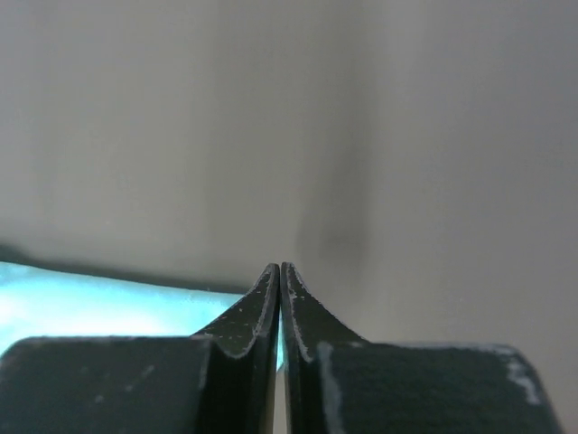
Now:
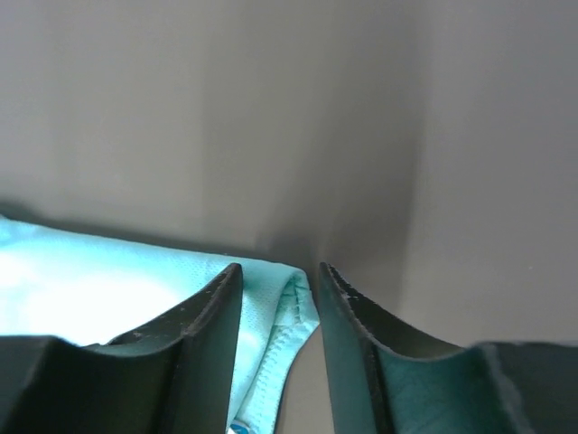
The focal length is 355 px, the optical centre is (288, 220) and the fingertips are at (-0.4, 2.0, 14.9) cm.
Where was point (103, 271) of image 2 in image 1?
[93, 308]
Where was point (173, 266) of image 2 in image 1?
[162, 301]
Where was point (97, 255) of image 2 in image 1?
[88, 293]
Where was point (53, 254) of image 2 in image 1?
[43, 293]
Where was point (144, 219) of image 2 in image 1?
[132, 258]
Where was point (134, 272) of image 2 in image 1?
[123, 308]
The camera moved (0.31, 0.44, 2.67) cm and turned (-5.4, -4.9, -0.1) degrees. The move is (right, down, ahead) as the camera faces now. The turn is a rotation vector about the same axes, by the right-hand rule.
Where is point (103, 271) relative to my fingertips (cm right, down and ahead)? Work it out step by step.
Same point in image 1: (93, 308)
Lens distortion: small
Corrected for the turn = (93, 308) rotated by (5.4, 4.9, 0.1) degrees = (134, 270)
Shift in x = 134 - 103 = 31 px
Pixels from centre = 134 - 288 = -154 px
Depth = (focal length * move right - pixels from centre * move ahead) / shift = (355 * 0.31 - (-154) * 2.67) / 31 = (110.05 - (-411.18)) / 31 = 521.23 / 31 = 16.8 cm
Right of the camera ≈ -8.9 cm
Down from the camera ≈ 2.5 cm
Offset = (right, down, depth) - fingertips = (-8.9, 2.5, 16.8) - (-0.4, 2.0, 14.9) = (-8.5, 0.5, 1.9) cm
If I closed now, would that point be between the fingertips? no
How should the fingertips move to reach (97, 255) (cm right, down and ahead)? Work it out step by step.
Same point in image 1: (88, 293)
Lens distortion: small
Corrected for the turn = (88, 293) rotated by (5.4, 4.9, 0.1) degrees = (129, 256)
Shift in x = 129 - 97 = 32 px
Pixels from centre = 129 - 288 = -159 px
Depth = (focal length * move right - pixels from centre * move ahead) / shift = (355 * 0.31 - (-159) * 2.67) / 32 = (110.05 - (-424.53)) / 32 = 534.58 / 32 = 16.7 cm
Right of the camera = (x - centre x) * depth / focal length = (97 - 288) * 16.7 / 355 = -9.0 cm
Down from the camera = (y - centre y) * depth / focal length = (255 - 220) * 16.7 / 355 = 1.6 cm
Offset = (right, down, depth) - fingertips = (-9.0, 1.6, 16.7) - (-0.4, 2.0, 14.9) = (-8.6, -0.4, 1.8) cm
If I closed now, would that point be between the fingertips? no
